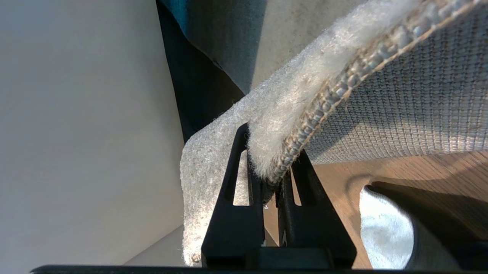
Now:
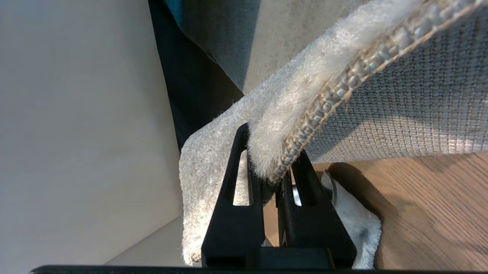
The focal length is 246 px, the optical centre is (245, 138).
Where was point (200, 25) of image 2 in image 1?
[206, 33]
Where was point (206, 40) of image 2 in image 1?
[212, 47]
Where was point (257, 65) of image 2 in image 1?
[262, 71]
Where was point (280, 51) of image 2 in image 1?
[286, 57]
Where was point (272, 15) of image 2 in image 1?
[277, 22]
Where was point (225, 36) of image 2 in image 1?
[231, 43]
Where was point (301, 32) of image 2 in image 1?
[306, 38]
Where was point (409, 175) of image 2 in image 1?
[417, 177]
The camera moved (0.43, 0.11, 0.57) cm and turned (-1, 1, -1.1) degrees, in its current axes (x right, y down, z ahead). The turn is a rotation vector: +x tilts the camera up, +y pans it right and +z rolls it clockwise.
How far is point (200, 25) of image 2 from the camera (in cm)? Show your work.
Match in image 1: (206, 33)
Lens distortion: small
Corrected for the turn = (206, 33) rotated by (1, -1, 1.1) degrees = (203, 27)
Shift in x = 203 - 200 = 3 px, too small to triangulate
Depth ≈ 45.3 cm
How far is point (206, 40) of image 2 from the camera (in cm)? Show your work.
Match in image 1: (212, 47)
Lens distortion: small
Corrected for the turn = (212, 47) rotated by (1, -1, 1.1) degrees = (209, 41)
Shift in x = 209 - 206 = 3 px, too small to triangulate
Depth ≈ 46.4 cm
